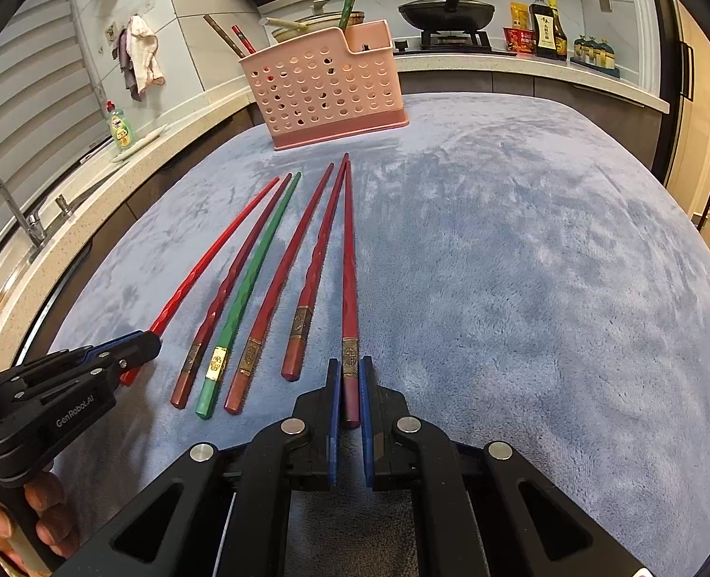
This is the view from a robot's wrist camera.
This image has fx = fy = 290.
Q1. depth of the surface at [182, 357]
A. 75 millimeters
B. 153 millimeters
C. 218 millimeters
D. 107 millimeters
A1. B

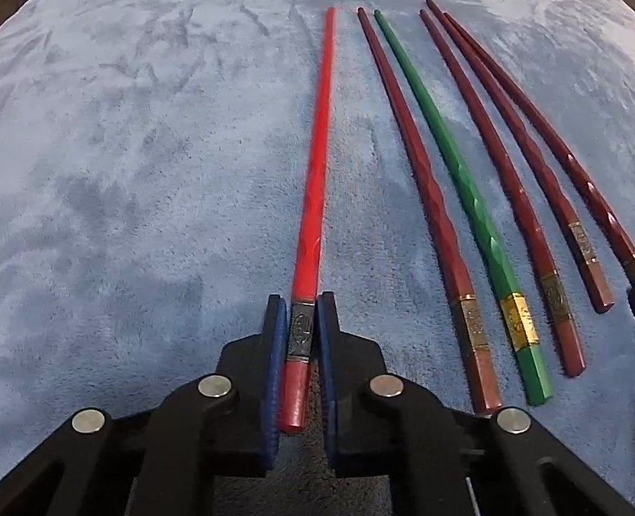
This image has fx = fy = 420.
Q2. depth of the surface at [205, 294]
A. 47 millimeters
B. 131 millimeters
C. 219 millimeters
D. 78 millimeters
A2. B

